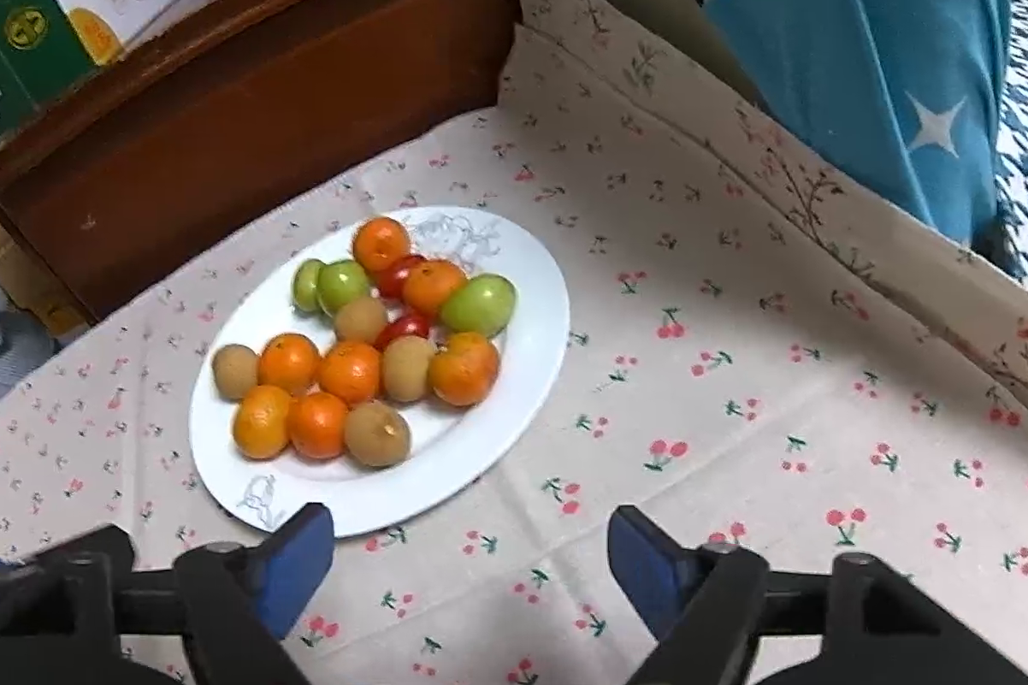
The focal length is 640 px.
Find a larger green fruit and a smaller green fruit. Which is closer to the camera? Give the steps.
Larger green fruit: pixel (483, 306), depth ≈ 28.3 cm
Smaller green fruit: pixel (307, 280), depth ≈ 34.1 cm
Compare the depths: 28.3 < 34.1
Answer: larger green fruit
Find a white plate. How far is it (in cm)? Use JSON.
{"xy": [455, 445], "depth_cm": 26.1}
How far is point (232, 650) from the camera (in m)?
0.07
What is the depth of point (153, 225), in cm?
44.4
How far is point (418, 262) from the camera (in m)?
0.33
